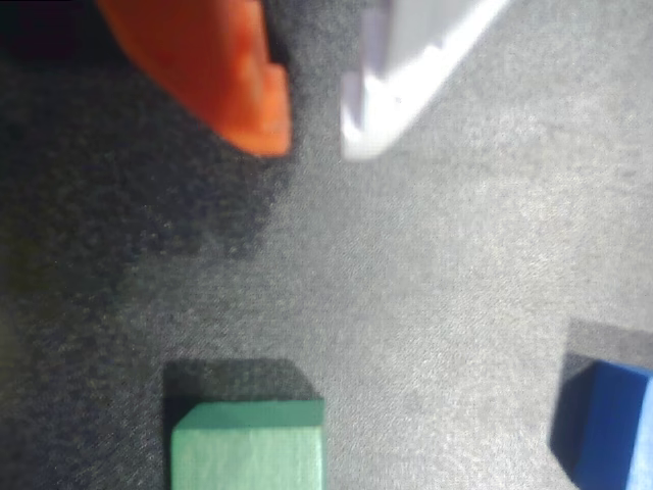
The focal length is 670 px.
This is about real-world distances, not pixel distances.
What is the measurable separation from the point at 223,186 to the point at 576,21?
0.336 feet

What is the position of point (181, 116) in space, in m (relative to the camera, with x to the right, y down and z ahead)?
(-0.040, -0.030, 0.157)

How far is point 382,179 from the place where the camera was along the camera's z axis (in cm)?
16.5

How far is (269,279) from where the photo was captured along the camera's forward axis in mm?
160

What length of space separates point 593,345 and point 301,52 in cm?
10.8

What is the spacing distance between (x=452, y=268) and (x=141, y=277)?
7.6 cm

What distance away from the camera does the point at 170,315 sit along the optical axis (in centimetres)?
15.6

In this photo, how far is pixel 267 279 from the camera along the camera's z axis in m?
0.16

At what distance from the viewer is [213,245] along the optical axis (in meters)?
0.16

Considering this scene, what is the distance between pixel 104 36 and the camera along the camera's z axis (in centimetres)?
15.2

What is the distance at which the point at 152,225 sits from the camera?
6.13 inches

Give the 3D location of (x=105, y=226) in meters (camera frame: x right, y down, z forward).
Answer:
(-0.057, -0.004, 0.154)

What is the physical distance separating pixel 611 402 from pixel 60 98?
0.508 ft

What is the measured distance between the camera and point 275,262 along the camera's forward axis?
160mm

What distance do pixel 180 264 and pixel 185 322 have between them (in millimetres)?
14

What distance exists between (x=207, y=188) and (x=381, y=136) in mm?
44

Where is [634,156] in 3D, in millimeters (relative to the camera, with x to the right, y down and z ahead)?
(77, -23, 177)

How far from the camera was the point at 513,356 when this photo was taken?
170 millimetres
